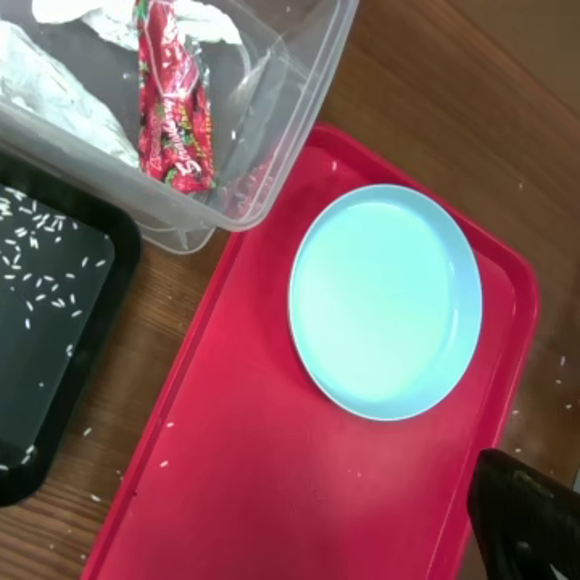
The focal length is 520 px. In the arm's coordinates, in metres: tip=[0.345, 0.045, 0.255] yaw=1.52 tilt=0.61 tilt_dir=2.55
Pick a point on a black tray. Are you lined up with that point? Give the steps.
Black tray: at (34, 379)
Spot straight below the gripper: (81, 364)
Error right in the image ~ -0.028 m
Error up in the image ~ -0.010 m
Image right, in the arm's axes = (cos(yaw), sin(yaw)) = (cos(1.52), sin(1.52)) = (0.051, 0.999)
Image up, in the arm's axes = (-sin(yaw), cos(yaw)) = (-0.999, 0.051)
Move = error right * image right + error up * image up = -0.028 * (0.051, 0.999) + (-0.010) * (-0.999, 0.051) = (0.009, -0.028) m
Goal = tip + move = (0.345, 0.045) + (0.009, -0.028) = (0.354, 0.017) m
Length of the move = sqrt(0.009**2 + (-0.028)**2) = 0.029 m
Lined up (within 0.02 m)? 0.029 >= 0.02, so no
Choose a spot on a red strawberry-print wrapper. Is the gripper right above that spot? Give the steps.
Red strawberry-print wrapper: at (174, 145)
Spot straight below the gripper: (81, 364)
Error right in the image ~ 0.058 m
Error up in the image ~ 0.148 m
Image right, in the arm's axes = (cos(yaw), sin(yaw)) = (cos(1.52), sin(1.52)) = (0.051, 0.999)
Image up, in the arm's axes = (-sin(yaw), cos(yaw)) = (-0.999, 0.051)
Move = error right * image right + error up * image up = 0.058 * (0.051, 0.999) + 0.148 * (-0.999, 0.051) = (-0.145, 0.065) m
Goal = tip + move = (0.345, 0.045) + (-0.145, 0.065) = (0.200, 0.110) m
Length of the move = sqrt((-0.145)**2 + 0.065**2) = 0.159 m
Lined up (within 0.02 m)? 0.159 >= 0.02, so no
